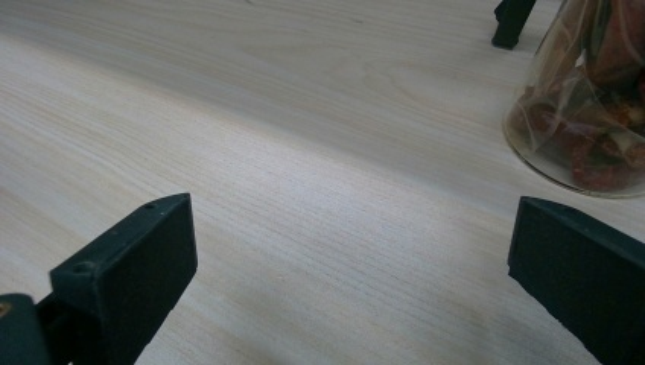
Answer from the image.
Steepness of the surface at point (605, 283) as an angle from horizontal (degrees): 81
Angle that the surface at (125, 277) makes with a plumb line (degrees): 2
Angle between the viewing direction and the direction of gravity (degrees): 36
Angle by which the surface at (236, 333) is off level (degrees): 0
